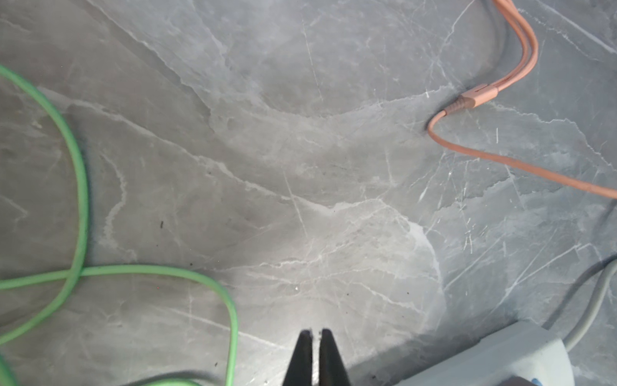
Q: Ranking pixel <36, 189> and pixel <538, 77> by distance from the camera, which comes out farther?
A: Pixel <538, 77>.
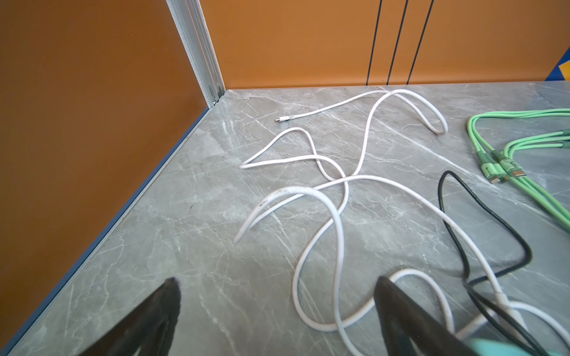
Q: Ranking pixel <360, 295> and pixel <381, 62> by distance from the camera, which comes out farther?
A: Pixel <381, 62>.
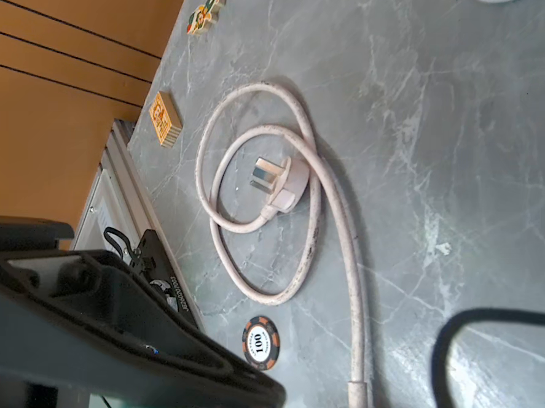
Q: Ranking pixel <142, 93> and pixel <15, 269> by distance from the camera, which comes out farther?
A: Pixel <142, 93>.
